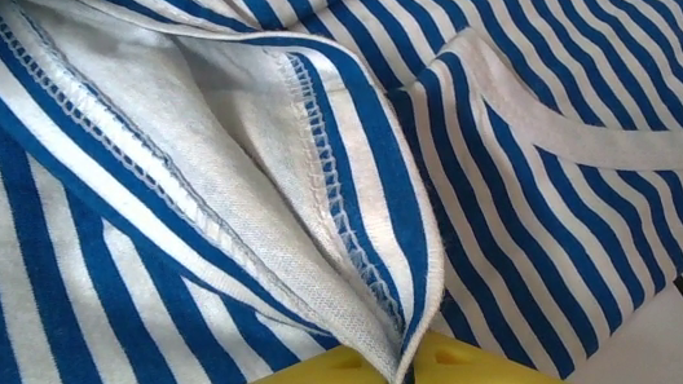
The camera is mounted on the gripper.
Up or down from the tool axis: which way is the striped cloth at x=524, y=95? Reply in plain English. For pointing at the striped cloth at x=524, y=95, the required vertical shift in the end effector's frame is up.
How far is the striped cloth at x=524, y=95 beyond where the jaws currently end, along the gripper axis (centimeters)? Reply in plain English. The approach depth from the fingertips to the striped cloth at x=524, y=95 is about 7.2 centimeters.
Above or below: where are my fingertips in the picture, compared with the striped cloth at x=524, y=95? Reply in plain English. In the picture, the fingertips are below the striped cloth at x=524, y=95.
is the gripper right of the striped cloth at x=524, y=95 No.
